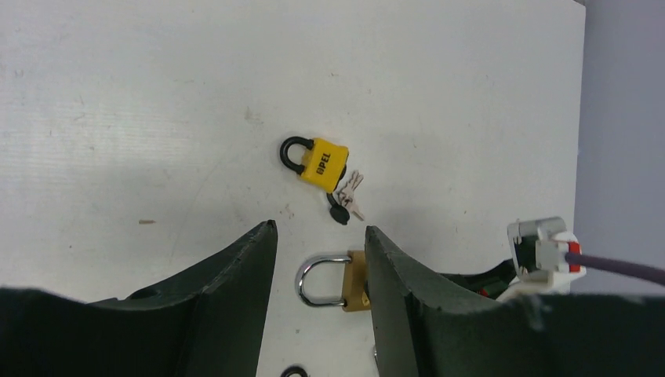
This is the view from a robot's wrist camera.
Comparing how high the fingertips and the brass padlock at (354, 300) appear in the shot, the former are higher.
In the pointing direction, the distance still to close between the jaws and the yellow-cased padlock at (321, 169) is 144 millimeters.
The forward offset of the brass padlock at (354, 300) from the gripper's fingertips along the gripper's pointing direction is 63 millimeters.
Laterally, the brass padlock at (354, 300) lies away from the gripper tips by 30 millimeters to the right.
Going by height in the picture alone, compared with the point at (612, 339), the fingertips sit higher.
